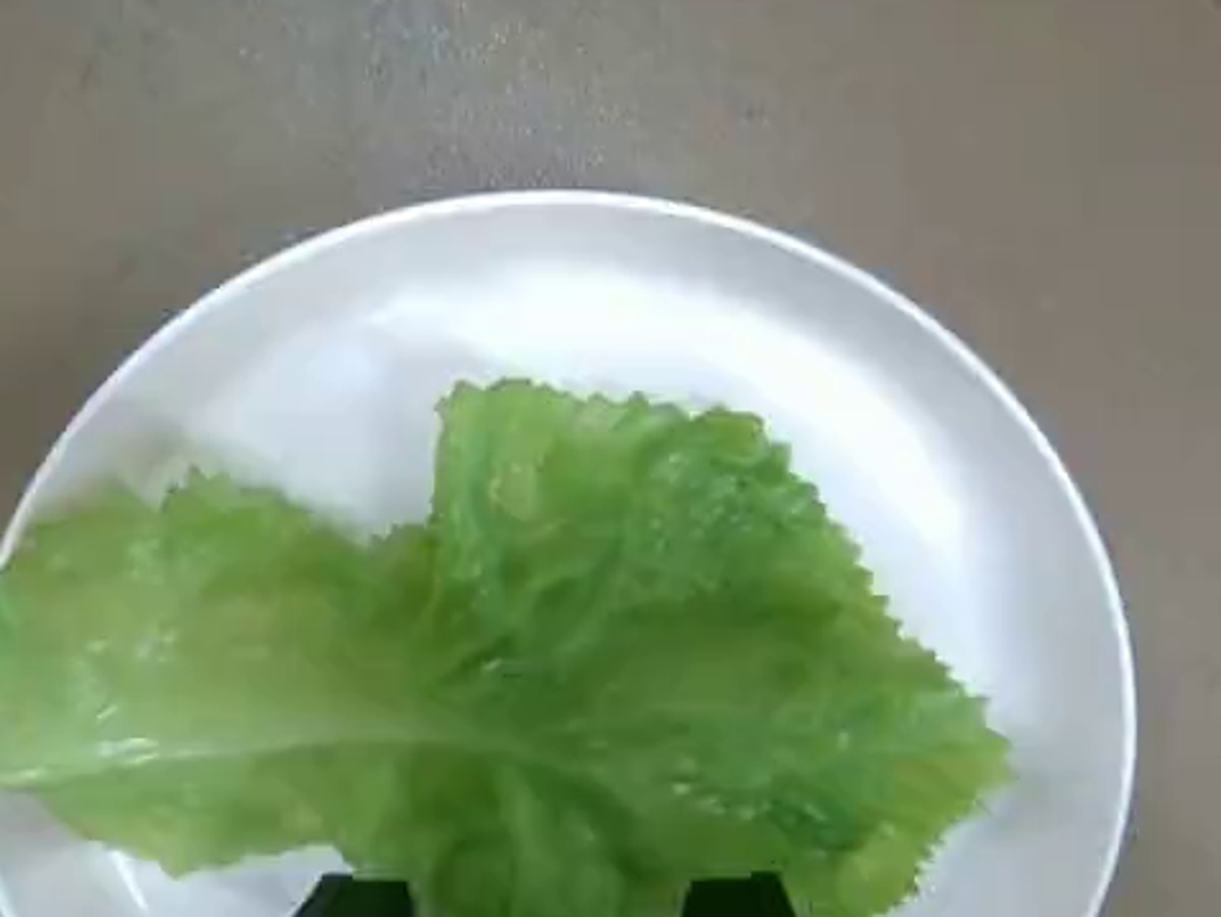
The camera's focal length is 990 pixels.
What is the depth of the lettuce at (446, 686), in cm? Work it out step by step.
Real span ≈ 14.4 cm
Edges: (90, 505), (885, 909)
Span in pixels = sqrt((885 - 90)^2 + (909 - 505)^2) = 892 px
Depth = focal length * real span / span in pixels = 990 * 14.4 / 892 = 16.0 cm
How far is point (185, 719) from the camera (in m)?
0.147
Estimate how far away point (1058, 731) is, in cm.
16.8
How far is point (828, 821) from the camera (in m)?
0.163
